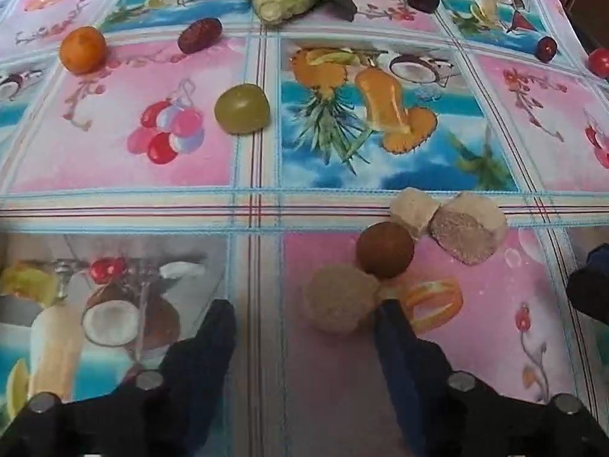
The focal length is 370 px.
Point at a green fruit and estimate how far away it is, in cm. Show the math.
Position in the image: (243, 107)
Edge pixels: (215, 116), (268, 103)
Apparent size = sqrt((268 - 215)**2 + (116 - 103)**2) = 55 px
Real size ~ 2.5 cm
Distance from the camera = focal length * real size / apparent size = 370 * 2.5 / 55 = 16.8 cm
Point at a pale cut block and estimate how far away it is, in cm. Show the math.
Position in the image: (412, 209)
Edge pixels: (394, 196), (429, 222)
Apparent size = sqrt((429 - 394)**2 + (222 - 196)**2) = 44 px
Real size ~ 1.7 cm
Distance from the camera = focal length * real size / apparent size = 370 * 1.7 / 44 = 14.3 cm
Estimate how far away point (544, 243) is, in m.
0.155
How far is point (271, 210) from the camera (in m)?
0.155
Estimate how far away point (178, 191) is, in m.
0.156
